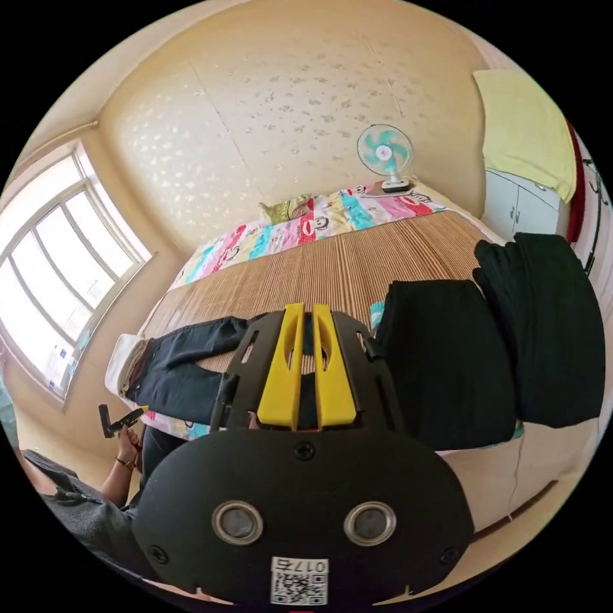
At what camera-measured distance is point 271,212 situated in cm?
121.4

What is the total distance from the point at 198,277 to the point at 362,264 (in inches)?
41.86

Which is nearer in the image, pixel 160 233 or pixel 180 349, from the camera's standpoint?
pixel 180 349

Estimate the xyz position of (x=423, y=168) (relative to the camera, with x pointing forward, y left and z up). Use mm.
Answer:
(923, -848, 1001)

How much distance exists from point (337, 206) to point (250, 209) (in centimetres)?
79.2

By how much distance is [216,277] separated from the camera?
3.186ft

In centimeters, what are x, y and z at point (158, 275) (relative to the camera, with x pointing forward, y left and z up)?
(149.3, 151.9, 33.0)

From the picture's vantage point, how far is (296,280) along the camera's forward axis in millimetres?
680

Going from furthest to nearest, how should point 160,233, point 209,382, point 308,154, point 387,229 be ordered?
point 160,233
point 308,154
point 387,229
point 209,382

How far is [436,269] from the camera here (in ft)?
1.503

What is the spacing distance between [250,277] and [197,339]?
370mm

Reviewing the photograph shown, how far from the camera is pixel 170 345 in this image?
2.151ft

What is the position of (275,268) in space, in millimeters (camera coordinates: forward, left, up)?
(806, 143, 172)

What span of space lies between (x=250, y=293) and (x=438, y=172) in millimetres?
1513

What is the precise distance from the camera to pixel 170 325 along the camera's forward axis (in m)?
0.831

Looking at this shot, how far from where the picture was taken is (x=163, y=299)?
1.144 meters

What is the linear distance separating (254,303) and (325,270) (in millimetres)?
296

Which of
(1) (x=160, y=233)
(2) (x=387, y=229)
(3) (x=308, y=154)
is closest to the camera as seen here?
(2) (x=387, y=229)

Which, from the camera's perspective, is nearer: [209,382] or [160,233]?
[209,382]

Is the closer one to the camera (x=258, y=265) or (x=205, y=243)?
(x=258, y=265)

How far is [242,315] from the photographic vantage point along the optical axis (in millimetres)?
655

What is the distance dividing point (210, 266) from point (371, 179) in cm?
135.4

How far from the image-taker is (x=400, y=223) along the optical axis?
2.240 feet
